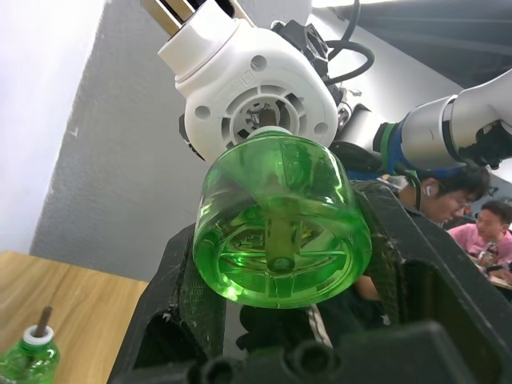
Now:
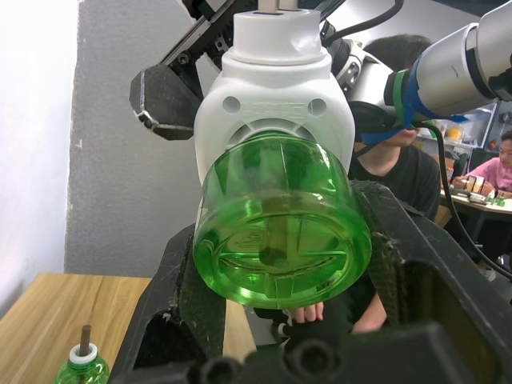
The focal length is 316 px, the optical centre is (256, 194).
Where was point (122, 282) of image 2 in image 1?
[89, 275]
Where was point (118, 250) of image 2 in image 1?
[89, 244]
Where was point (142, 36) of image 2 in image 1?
[159, 44]
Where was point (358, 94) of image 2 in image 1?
[347, 136]
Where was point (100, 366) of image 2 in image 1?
[51, 351]
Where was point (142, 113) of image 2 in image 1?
moved
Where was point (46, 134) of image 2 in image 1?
[44, 115]
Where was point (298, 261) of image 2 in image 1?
moved
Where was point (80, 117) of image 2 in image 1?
[81, 106]
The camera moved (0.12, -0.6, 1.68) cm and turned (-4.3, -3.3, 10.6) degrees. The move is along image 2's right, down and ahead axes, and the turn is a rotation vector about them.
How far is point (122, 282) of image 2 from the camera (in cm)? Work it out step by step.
Match in image 1: (89, 275)
Lens distortion: small
Corrected for the turn = (89, 275) rotated by (4.3, 3.3, -10.6) degrees = (129, 275)
Disparity in x = 129 - 122 = 7 px, too small to triangulate
Depth ≈ 45.8 cm
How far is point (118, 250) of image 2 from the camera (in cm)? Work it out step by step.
Match in image 1: (89, 244)
Lens distortion: small
Corrected for the turn = (89, 244) rotated by (4.3, 3.3, -10.6) degrees = (123, 246)
Disparity in x = 123 - 118 = 5 px, too small to triangulate
Depth ≈ 64.2 cm
